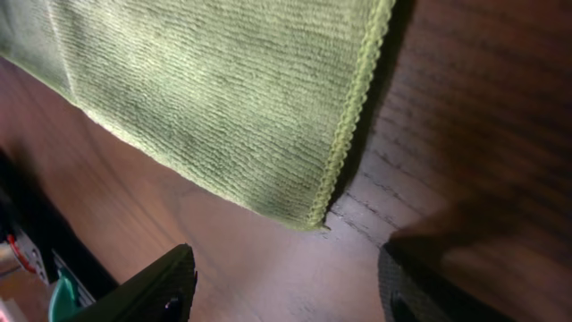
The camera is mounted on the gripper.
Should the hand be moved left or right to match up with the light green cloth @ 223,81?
left
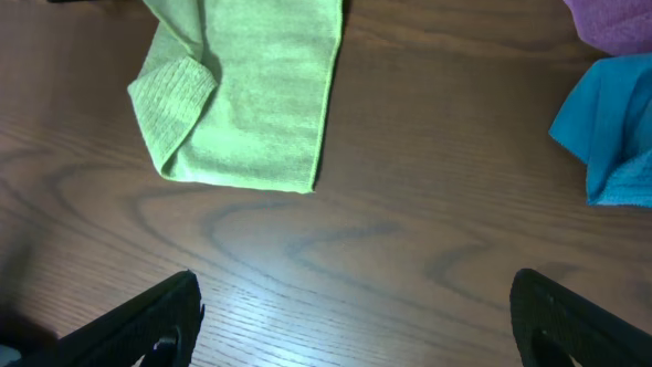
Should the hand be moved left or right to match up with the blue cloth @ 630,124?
right
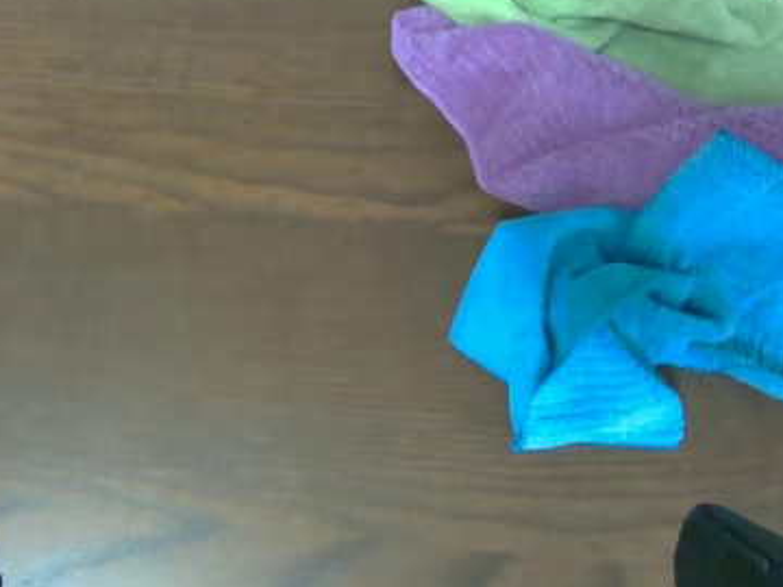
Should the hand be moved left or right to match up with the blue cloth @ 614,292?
right
